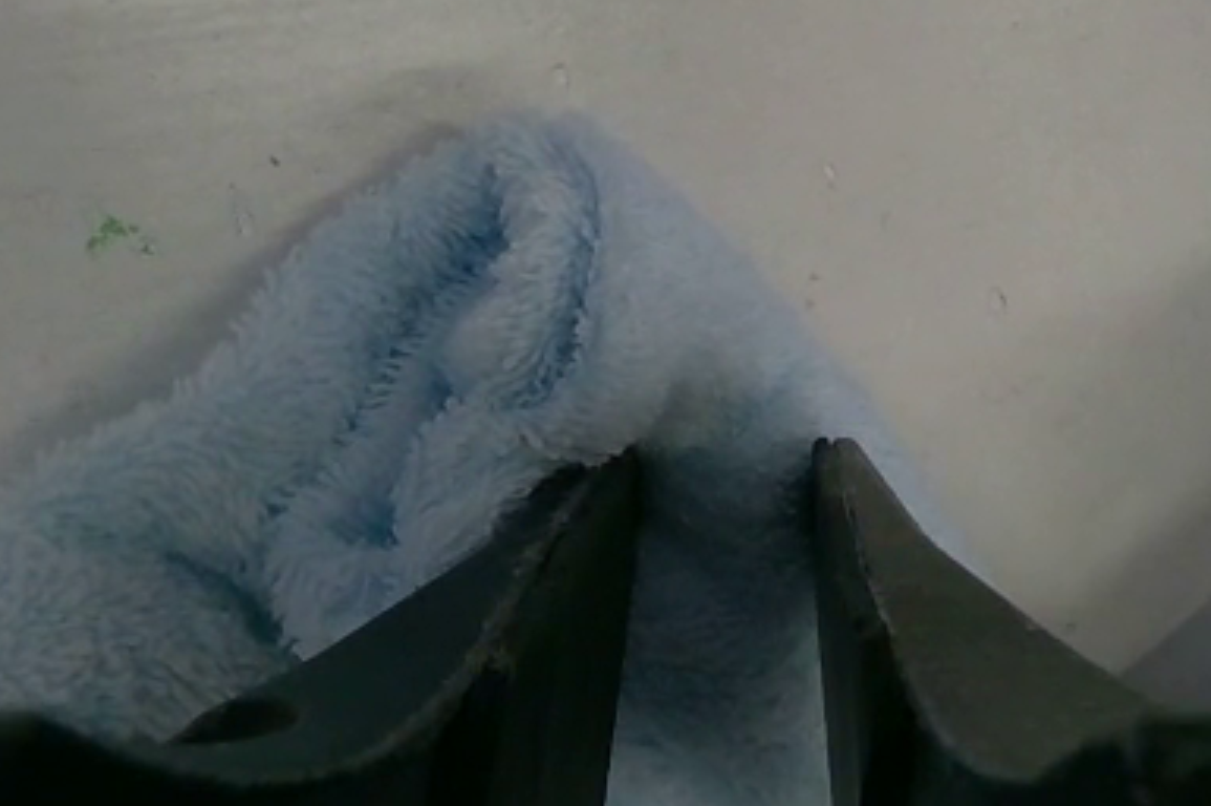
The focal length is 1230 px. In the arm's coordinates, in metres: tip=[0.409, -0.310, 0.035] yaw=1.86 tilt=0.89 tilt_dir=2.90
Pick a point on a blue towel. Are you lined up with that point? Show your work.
Blue towel: at (507, 316)
Going straight down, the gripper lands at: (721, 457)
Offset right in the image: about -0.025 m
Offset up in the image: about 0.019 m
Image right, in the arm's axes = (cos(yaw), sin(yaw)) = (cos(1.86), sin(1.86)) = (-0.285, 0.958)
Image up, in the arm's axes = (-sin(yaw), cos(yaw)) = (-0.958, -0.285)
Move = offset right * image right + offset up * image up = -0.025 * (-0.285, 0.958) + 0.019 * (-0.958, -0.285) = (-0.011, -0.029) m
Goal = tip + move = (0.409, -0.310) + (-0.011, -0.029) = (0.398, -0.339) m
Length of the move = sqrt((-0.011)^2 + (-0.029)^2) = 0.031 m
Lined up (within 0.02 m)? 0.031 >= 0.02, so no
